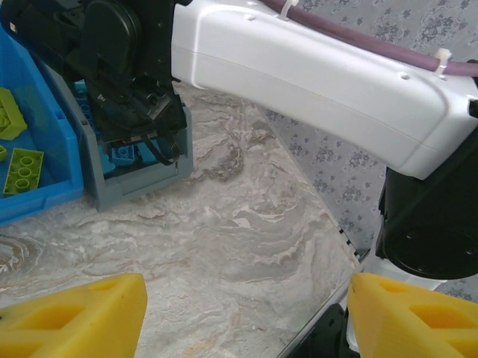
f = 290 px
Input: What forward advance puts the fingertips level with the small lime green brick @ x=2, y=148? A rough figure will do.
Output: 0.26 metres
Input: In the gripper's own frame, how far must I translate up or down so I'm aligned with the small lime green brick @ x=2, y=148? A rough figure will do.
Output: down by 0.05 metres
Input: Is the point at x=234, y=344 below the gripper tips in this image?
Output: yes
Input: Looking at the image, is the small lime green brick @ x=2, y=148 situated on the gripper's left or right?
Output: left
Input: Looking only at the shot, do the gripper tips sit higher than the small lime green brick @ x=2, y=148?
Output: no
